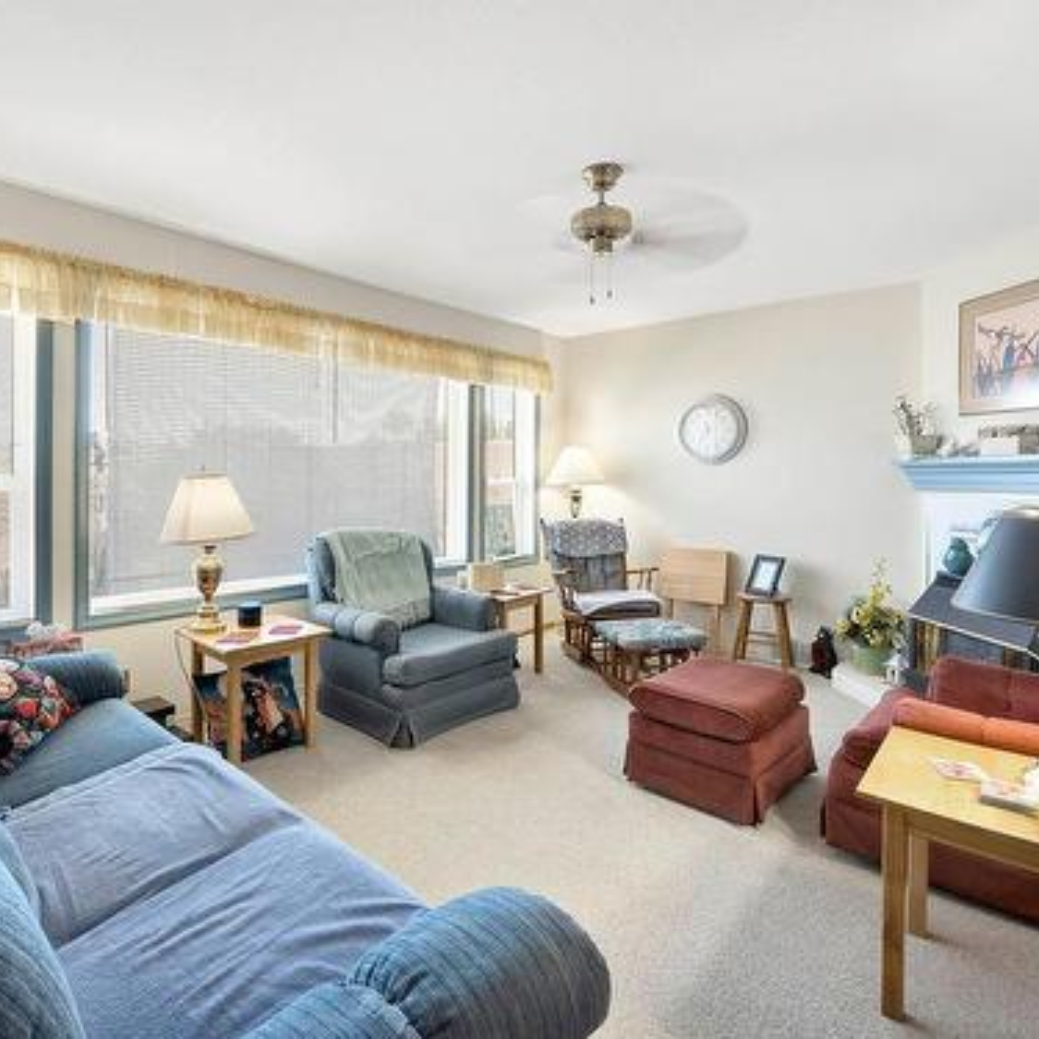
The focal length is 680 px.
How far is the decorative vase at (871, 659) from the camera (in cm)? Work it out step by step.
Endpoints: (846, 647), (891, 655)
True size ≈ 26.7 cm
Size in pixels = √((891 - 846)² + (655 - 647)²) = 46 px
Depth = focal length · true size / size in pixels = 680 · 26.7 / 46 = 394.7 cm
